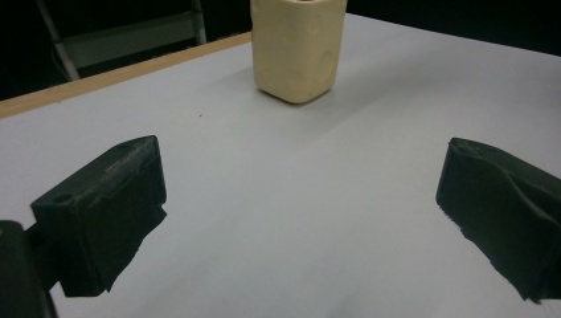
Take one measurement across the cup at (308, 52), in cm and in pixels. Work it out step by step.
Physical span ≈ 9.7 cm
Edges: (253, 52), (339, 52)
Apparent span = 339 − 253 = 86 px
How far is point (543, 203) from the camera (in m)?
0.061
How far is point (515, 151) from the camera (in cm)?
27.7
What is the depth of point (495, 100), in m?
0.356
